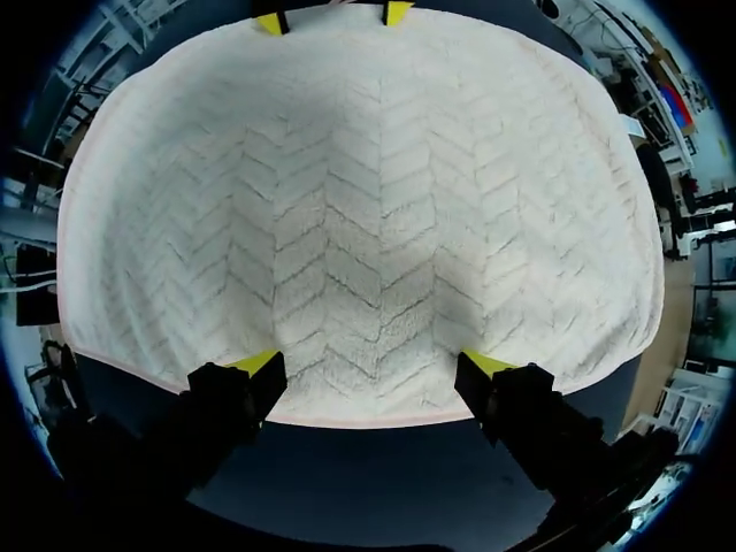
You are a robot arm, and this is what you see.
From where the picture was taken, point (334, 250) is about 115mm away.
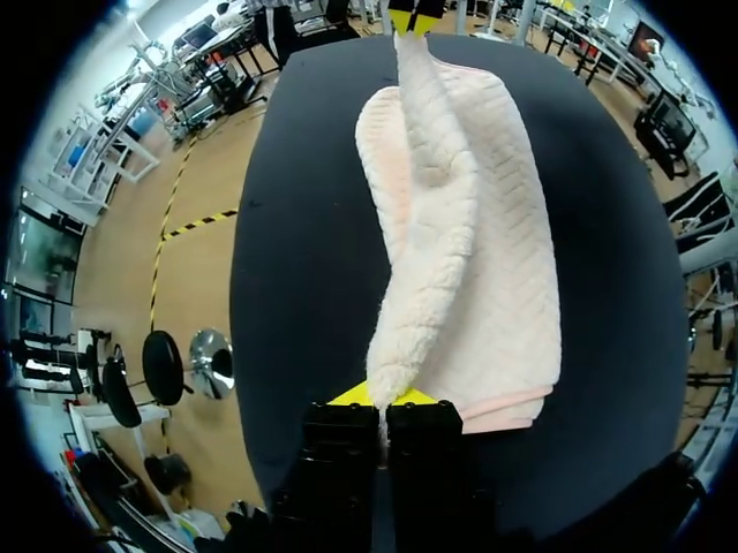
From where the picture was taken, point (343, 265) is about 211mm away.
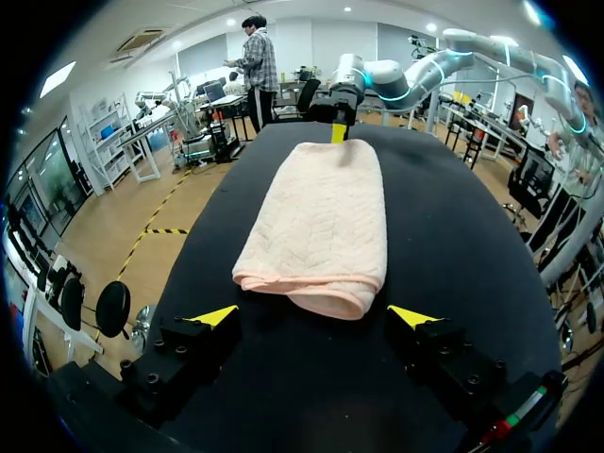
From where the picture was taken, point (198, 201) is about 1564mm away.
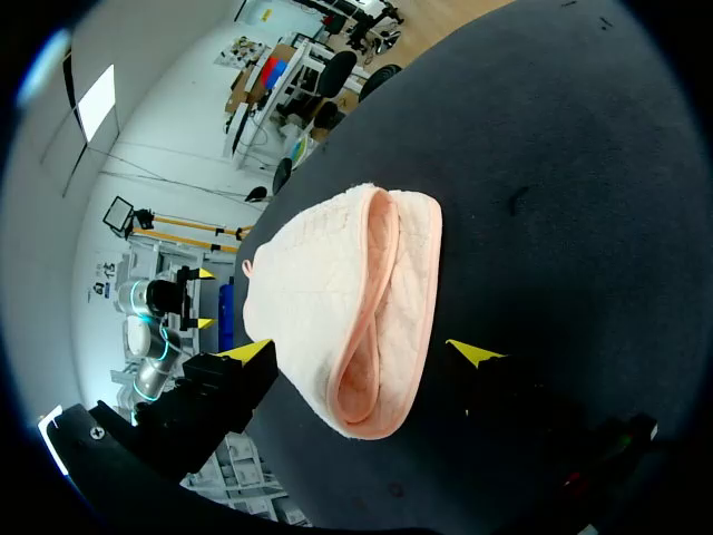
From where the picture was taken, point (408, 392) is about 137mm away.
